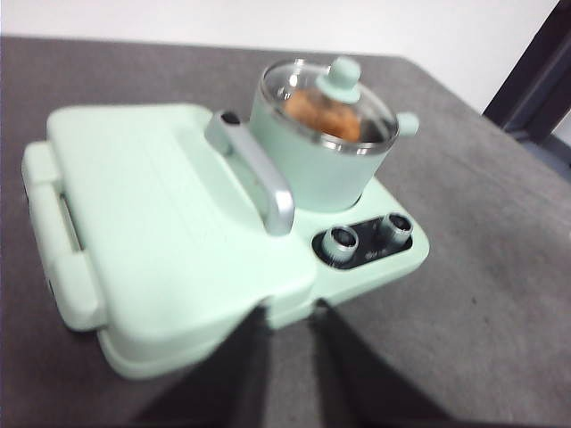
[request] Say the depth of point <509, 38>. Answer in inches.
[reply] Point <509, 38> sits 52.2 inches from the camera.
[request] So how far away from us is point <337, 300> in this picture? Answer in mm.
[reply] In camera coordinates, point <337, 300> has a depth of 377 millimeters.
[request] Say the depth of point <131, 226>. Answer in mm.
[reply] Looking through the camera, point <131, 226> is about 309 millimeters away.
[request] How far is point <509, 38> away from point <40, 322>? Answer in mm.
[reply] Measured point to point, point <509, 38> and point <40, 322> are 1504 millimeters apart.
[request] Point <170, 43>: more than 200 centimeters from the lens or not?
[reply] No.
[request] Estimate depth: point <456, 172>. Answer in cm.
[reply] The estimated depth of point <456, 172> from the camera is 73.1 centimeters.
